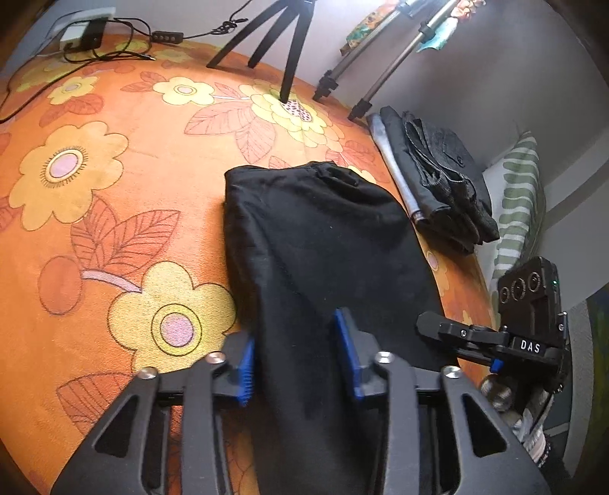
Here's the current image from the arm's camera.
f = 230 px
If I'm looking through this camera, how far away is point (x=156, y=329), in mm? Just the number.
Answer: 92
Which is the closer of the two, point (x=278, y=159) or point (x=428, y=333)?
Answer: point (x=428, y=333)
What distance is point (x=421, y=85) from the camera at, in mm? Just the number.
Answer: 373
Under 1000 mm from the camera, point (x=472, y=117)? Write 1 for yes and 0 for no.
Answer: 1
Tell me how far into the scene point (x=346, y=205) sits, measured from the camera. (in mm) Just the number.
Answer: 163
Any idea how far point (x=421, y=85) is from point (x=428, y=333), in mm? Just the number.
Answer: 523
